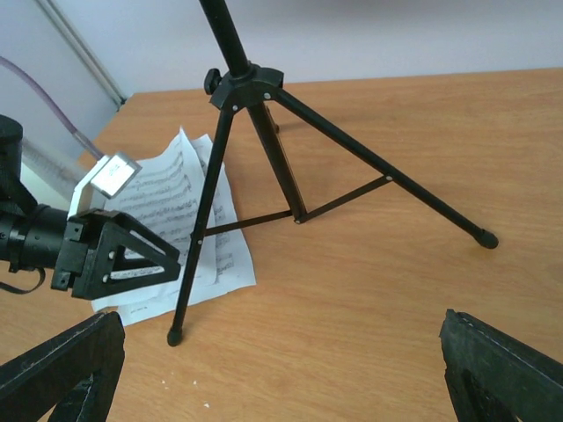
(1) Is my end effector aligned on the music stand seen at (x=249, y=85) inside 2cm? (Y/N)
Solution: N
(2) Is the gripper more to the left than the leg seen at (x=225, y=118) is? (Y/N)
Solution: N
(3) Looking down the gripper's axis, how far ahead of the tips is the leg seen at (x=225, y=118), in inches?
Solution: 9.3in
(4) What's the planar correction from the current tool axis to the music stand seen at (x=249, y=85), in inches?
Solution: left by 1.1in, up by 1.5in
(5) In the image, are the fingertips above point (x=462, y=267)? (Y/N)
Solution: N
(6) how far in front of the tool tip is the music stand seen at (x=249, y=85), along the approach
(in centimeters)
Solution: 24.9cm
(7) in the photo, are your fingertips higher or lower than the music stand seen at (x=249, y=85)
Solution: lower
